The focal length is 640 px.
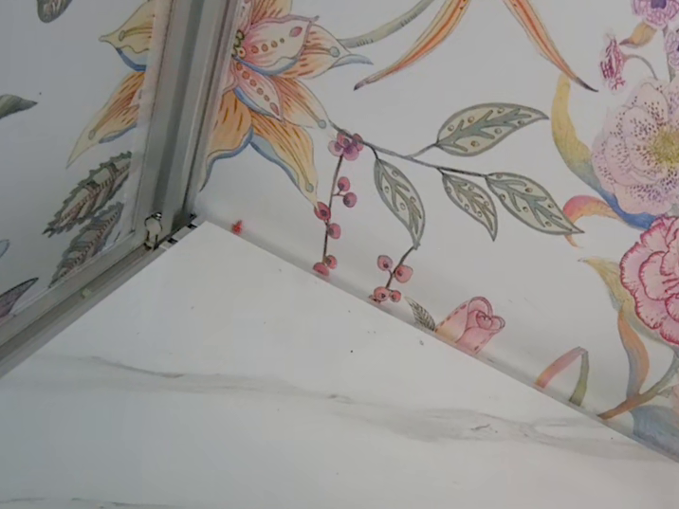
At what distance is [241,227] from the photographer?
0.64 metres

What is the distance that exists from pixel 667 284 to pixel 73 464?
1.454ft

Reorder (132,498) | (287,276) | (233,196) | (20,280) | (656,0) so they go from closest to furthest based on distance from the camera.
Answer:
1. (132,498)
2. (656,0)
3. (20,280)
4. (287,276)
5. (233,196)

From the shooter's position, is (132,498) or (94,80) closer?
(132,498)

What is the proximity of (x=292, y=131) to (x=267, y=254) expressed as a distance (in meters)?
0.10

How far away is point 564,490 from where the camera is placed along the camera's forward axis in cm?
45.5

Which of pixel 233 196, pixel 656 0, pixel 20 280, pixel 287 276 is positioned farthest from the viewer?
pixel 233 196

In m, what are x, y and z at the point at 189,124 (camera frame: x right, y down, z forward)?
(-0.107, -0.091, 0.583)

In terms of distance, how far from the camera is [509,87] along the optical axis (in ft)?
1.65

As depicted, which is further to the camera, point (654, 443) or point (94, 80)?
point (654, 443)

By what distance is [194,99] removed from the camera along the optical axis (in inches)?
22.59

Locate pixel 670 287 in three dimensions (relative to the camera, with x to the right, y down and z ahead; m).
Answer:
(0.286, 0.023, 0.508)

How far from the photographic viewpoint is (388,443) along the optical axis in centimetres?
44.4

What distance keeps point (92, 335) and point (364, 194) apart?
23.4 centimetres

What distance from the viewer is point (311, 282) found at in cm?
57.1

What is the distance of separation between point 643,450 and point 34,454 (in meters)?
0.46

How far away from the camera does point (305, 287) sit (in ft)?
1.85

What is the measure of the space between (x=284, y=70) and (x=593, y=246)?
282 millimetres

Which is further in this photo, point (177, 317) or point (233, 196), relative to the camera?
point (233, 196)

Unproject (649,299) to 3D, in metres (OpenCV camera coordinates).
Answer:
(0.271, 0.033, 0.519)

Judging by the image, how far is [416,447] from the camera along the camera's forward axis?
44.7 cm

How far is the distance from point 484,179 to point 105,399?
31.1 cm

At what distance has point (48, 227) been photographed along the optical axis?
1.747ft
